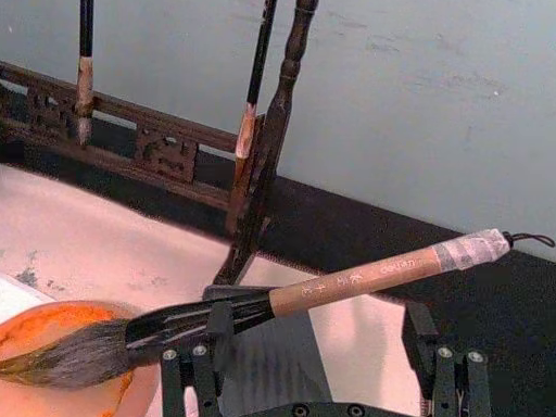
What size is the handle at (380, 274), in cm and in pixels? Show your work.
Actual size ≈ 11.2 cm
Edges: (272, 305), (507, 240)
Size in the image = √((507 − 272)² + (305 − 240)²) = 244 px
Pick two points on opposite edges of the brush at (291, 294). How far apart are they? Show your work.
Actual size ≈ 24.5 cm
Edges: (8, 380), (501, 231)
Size in the image = √((501 − 8)² + (380 − 231)²) = 515 px
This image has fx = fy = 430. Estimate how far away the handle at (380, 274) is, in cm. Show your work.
Distance = focal length × actual size ÷ size in the image = 430 × 11.2 ÷ 244 = 19.7 cm
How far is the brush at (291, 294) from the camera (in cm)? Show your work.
Distance = focal length × actual size ÷ size in the image = 430 × 24.5 ÷ 515 = 20.5 cm
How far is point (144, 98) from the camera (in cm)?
50.4
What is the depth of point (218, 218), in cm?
38.6
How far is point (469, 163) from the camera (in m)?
0.443
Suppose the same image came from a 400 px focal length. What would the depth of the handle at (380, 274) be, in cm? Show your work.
Distance = focal length × actual size ÷ size in the image = 400 × 11.2 ÷ 244 = 18.4 cm
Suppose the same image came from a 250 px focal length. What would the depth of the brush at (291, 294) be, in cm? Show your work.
Distance = focal length × actual size ÷ size in the image = 250 × 24.5 ÷ 515 = 11.9 cm
